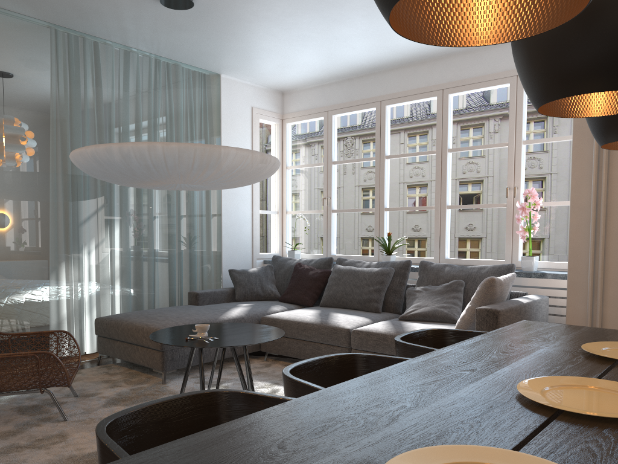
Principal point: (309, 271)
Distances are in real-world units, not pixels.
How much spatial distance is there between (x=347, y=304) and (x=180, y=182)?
189 cm

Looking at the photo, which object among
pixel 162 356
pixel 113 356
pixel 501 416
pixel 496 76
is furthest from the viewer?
pixel 496 76

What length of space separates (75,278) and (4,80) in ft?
5.30

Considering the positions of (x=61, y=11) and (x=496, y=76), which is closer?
(x=61, y=11)

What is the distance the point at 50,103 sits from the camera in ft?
14.1

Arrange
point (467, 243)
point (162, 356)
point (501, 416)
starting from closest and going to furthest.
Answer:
point (501, 416)
point (162, 356)
point (467, 243)

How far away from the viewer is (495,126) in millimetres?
57664

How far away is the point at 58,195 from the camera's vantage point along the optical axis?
4.39 m

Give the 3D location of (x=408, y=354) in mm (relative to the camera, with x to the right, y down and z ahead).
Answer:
(393, 327, 2113)

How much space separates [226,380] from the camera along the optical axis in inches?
157

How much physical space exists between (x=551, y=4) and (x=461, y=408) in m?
0.88

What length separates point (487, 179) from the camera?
58.5m

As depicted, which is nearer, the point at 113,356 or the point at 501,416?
the point at 501,416

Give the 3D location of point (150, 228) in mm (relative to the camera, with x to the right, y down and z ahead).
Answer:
(-1504, -413, 5066)

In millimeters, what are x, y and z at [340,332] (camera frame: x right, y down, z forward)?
(235, 456, 4034)

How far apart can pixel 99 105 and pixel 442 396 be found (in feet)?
14.0

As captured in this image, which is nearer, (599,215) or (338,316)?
(599,215)

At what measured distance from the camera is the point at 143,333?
3.99 meters

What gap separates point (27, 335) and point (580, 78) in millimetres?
3539

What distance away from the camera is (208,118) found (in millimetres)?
5526

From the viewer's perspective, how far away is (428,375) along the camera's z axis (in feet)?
5.24

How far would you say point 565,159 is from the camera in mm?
53365

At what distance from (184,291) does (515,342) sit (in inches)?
154
